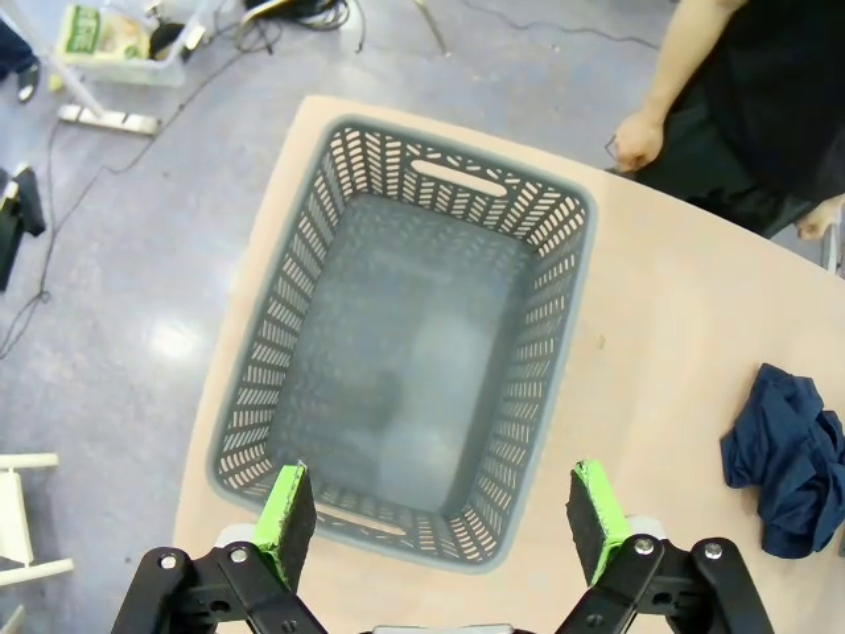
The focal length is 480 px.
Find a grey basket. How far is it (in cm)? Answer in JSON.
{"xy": [403, 353], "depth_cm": 45.1}
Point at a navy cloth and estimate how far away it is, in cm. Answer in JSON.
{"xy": [784, 443], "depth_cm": 39.2}
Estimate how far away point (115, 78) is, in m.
1.375
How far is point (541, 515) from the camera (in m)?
0.438
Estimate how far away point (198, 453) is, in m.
0.428
